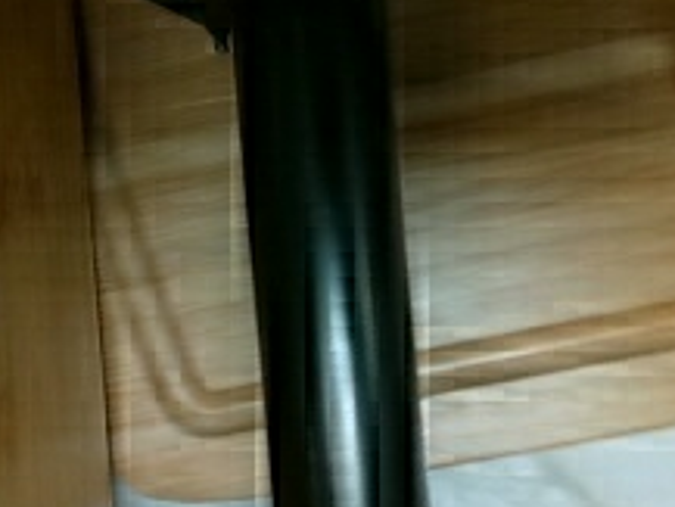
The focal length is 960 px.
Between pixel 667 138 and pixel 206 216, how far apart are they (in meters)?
0.09

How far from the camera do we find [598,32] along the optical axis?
0.19 meters

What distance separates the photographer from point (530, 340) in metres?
0.20

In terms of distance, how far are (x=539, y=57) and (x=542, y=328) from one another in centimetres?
5.4

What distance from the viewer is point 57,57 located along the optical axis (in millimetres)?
178

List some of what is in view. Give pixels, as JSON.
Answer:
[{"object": "handle", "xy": [331, 312]}]

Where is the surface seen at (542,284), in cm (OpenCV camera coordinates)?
(4.1, 0.6, 19.4)

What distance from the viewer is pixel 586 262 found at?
19.4cm

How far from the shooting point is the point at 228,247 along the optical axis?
19.7 centimetres

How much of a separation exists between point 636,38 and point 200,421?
0.12 m

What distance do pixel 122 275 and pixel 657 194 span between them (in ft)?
0.36

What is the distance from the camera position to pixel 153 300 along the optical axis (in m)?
0.20

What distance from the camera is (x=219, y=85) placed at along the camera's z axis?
0.643 ft

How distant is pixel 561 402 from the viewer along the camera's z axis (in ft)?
0.64

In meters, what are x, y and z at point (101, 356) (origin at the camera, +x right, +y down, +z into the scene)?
(-0.049, 0.021, 0.196)
